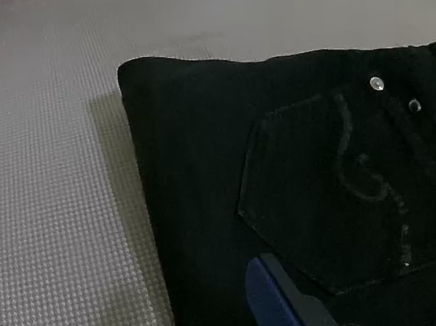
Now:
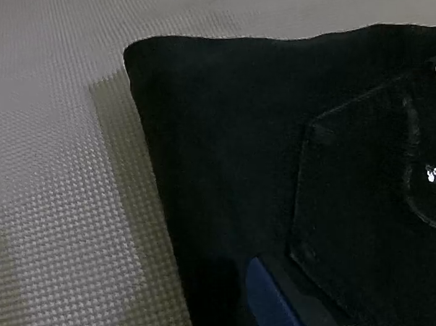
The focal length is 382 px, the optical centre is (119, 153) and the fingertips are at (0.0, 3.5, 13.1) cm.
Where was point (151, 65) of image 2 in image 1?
[135, 78]
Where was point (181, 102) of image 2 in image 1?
[160, 106]
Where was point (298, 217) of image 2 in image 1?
[248, 187]
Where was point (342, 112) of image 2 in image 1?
[286, 113]
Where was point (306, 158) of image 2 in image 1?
[253, 146]
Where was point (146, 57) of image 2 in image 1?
[132, 73]
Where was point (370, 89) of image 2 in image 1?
[312, 96]
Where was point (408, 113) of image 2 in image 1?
[343, 114]
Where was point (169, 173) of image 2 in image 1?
[151, 171]
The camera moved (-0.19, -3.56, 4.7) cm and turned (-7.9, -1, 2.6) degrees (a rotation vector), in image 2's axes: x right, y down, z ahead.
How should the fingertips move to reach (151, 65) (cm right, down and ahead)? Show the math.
Same point in image 1: (135, 78)
Lens distortion: small
Without the rotation = (135, 78) rotated by (7.9, 1, -2.6) degrees = (138, 20)
Parallax in y = 20 − 65 = -45 px
Pixels from centre = 20 − 153 = -133 px
Depth = (focal length × move down − pixels from centre × move ahead) ÷ parallax = (382 × (-3.56) − (-133) × 4.7) ÷ (-45) = (-1359.92 − (-625.1)) ÷ (-45) = -734.82 ÷ (-45) = 16.3 cm
Right of the camera = (x − centre x) × depth ÷ focal length = (151 − 119) × 16.3 ÷ 382 = 1.4 cm
Down from the camera = (y − centre y) × depth ÷ focal length = (65 − 153) × 16.3 ÷ 382 = -3.8 cm
From the fingertips = (right, down, depth) − fingertips = (1.4, -3.8, 16.3) − (0.0, 3.5, 13.1) = (1.4, -7.3, 3.2) cm
Between the fingers? no
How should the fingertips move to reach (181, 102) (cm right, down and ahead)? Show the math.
Same point in image 1: (160, 106)
Lens distortion: small
Without the rotation = (160, 106) rotated by (7.9, 1, -2.6) degrees = (165, 49)
Parallax in y = 49 − 102 = -53 px
Pixels from centre = 49 − 153 = -104 px
Depth = (focal length × move down − pixels from centre × move ahead) ÷ parallax = (382 × (-3.56) − (-104) × 4.7) ÷ (-53) = (-1359.92 − (-488.8)) ÷ (-53) = -871.12 ÷ (-53) = 16.4 cm
Right of the camera = (x − centre x) × depth ÷ focal length = (181 − 119) × 16.4 ÷ 382 = 2.7 cm
Down from the camera = (y − centre y) × depth ÷ focal length = (102 − 153) × 16.4 ÷ 382 = -2.2 cm
From the fingertips = (right, down, depth) − fingertips = (2.7, -2.2, 16.4) − (0.0, 3.5, 13.1) = (2.7, -5.7, 3.3) cm
Between the fingers? no
